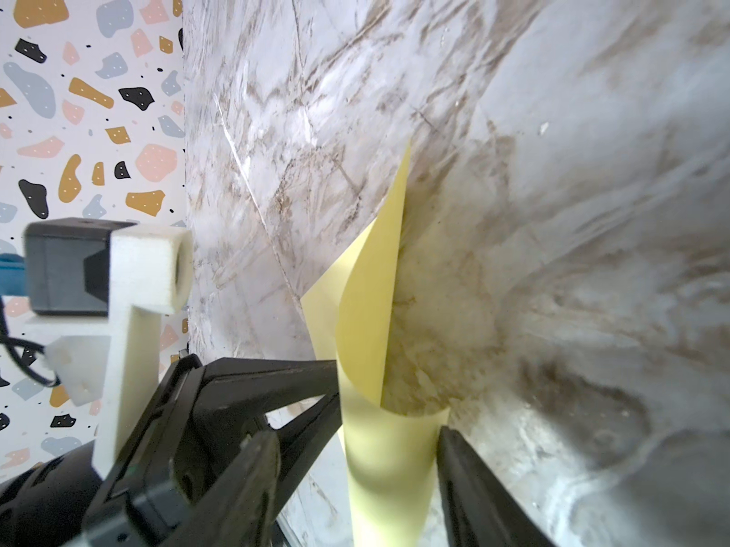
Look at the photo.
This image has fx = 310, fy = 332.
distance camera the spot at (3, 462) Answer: 43.6 centimeters.
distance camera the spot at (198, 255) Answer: 43.5 centimeters.
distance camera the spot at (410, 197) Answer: 14.3 centimeters.
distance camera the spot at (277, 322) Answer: 25.2 centimeters.
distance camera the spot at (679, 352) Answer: 8.0 centimeters.
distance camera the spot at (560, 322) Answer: 10.0 centimeters.
